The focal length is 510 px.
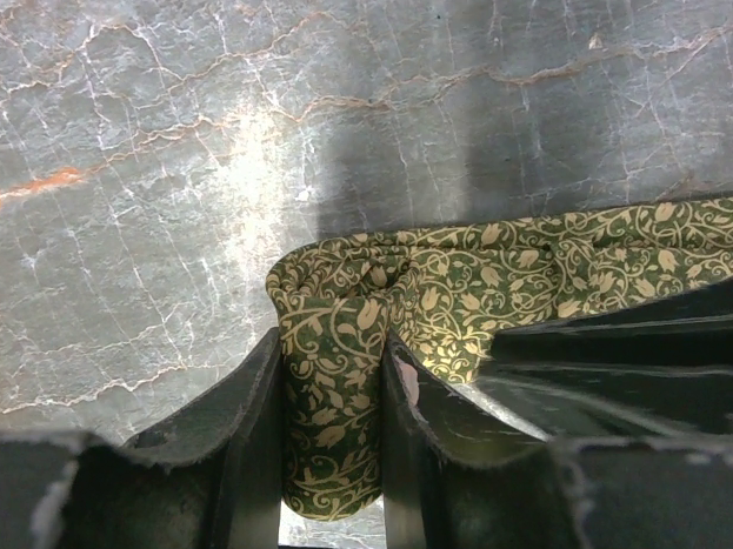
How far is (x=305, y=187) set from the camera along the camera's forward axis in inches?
7.02

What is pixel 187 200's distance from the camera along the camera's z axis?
179mm

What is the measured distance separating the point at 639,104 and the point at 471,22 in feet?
0.202

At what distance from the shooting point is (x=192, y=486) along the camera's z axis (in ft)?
0.153

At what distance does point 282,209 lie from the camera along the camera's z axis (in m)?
0.181

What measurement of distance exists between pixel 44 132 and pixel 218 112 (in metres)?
0.063

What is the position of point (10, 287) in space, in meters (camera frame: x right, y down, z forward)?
(-0.139, 0.005, 0.189)

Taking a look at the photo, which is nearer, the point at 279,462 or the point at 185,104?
the point at 279,462

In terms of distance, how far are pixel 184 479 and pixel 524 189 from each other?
161 millimetres

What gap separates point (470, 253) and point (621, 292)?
5.3cm

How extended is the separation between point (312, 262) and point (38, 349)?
12.9 centimetres

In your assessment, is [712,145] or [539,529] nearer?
[539,529]

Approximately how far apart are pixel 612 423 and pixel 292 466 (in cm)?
7.2

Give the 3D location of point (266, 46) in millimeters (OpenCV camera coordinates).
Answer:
(-33, -74, 164)

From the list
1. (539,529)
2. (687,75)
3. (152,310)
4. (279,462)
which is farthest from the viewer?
(152,310)

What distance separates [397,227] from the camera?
0.597 feet

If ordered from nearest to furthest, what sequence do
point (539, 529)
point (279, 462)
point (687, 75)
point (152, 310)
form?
point (539, 529), point (279, 462), point (687, 75), point (152, 310)

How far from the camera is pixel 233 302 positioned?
0.192 m

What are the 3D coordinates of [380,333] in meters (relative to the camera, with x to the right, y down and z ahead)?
(0.003, 0.014, 0.117)

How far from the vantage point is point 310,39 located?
16.3 centimetres

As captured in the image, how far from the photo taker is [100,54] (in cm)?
16.4

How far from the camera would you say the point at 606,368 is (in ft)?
0.415
